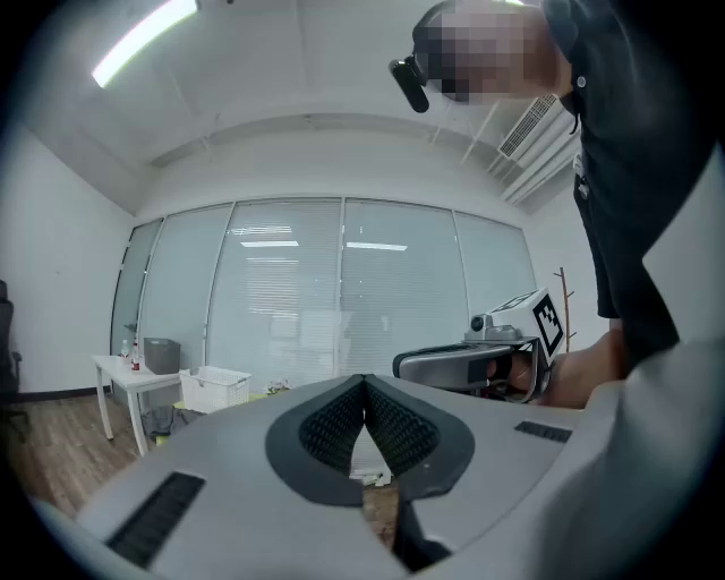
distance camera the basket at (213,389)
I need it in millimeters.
590
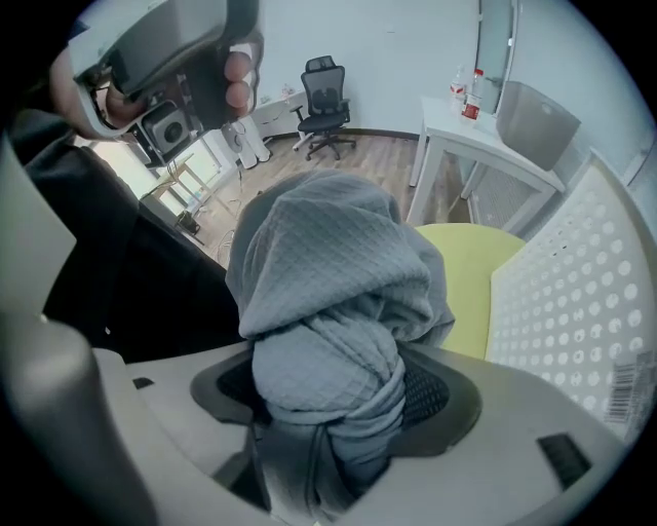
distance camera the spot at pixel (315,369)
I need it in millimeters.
63
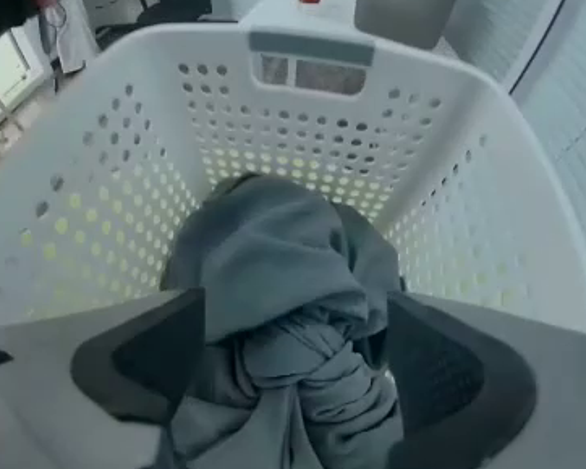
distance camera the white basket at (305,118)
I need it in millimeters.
167
